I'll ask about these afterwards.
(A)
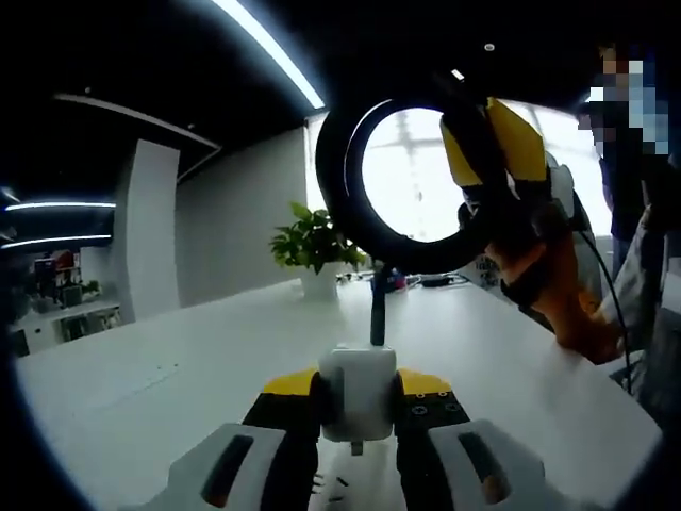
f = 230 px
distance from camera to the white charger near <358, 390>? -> 90 mm.
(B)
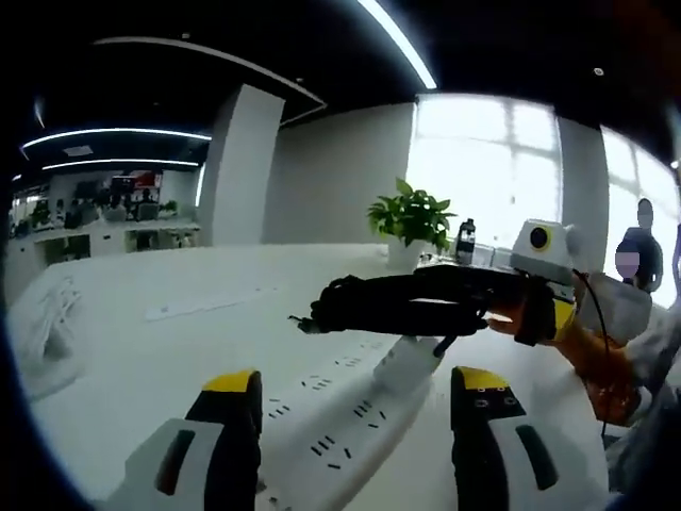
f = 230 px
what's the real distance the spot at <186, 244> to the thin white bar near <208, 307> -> 3169 mm.
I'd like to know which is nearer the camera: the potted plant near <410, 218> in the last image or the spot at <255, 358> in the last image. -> The spot at <255, 358> in the last image.
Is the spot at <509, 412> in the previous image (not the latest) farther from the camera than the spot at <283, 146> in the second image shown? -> No.
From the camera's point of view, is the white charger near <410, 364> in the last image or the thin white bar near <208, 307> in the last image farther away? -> The thin white bar.
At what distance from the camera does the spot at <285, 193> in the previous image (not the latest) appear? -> 2388 mm.
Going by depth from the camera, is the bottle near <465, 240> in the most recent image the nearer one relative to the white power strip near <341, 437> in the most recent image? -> No.
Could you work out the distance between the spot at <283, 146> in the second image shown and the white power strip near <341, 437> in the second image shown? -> 3963 mm.
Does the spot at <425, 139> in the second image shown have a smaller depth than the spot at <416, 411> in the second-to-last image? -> No.
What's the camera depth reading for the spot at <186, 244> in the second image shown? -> 2612 mm.
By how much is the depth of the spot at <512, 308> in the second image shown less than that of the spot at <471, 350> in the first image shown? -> 68 mm.
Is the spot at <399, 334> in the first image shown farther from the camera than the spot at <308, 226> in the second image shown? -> No.
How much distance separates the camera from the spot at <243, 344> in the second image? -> 242 mm.
